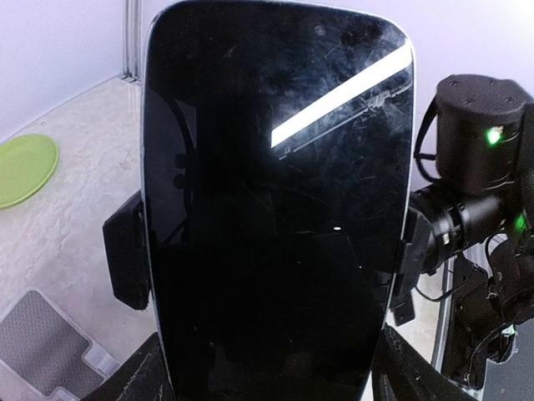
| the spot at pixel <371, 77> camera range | 66 mm |
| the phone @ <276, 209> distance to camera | 71 mm |
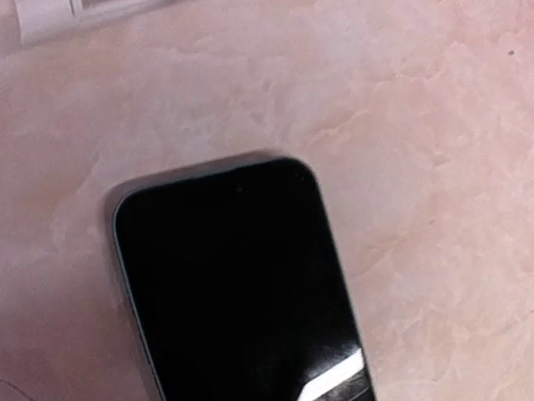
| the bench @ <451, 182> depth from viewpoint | 186 mm |
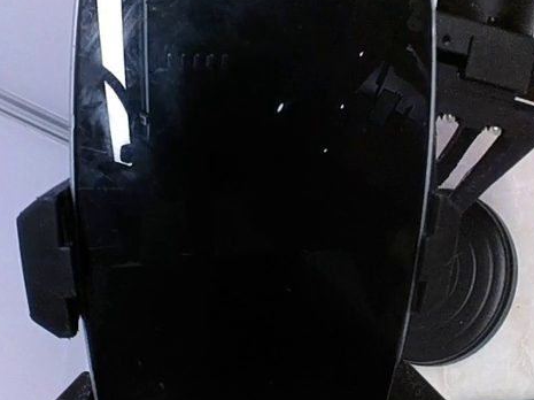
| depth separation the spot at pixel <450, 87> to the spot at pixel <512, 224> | 81 mm |
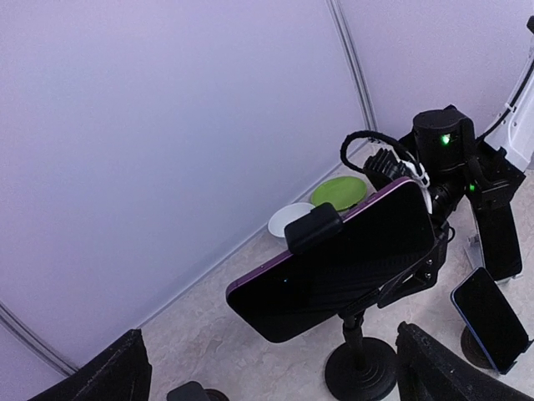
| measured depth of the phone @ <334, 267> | 183 mm |
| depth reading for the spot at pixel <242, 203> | 762 mm |
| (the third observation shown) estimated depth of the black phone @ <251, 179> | 70 mm |
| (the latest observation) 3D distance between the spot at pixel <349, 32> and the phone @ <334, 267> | 893 mm |
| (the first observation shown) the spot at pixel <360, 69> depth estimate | 65 mm |
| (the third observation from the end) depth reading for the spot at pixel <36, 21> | 105 mm |
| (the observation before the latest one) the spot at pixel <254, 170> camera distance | 70 mm |
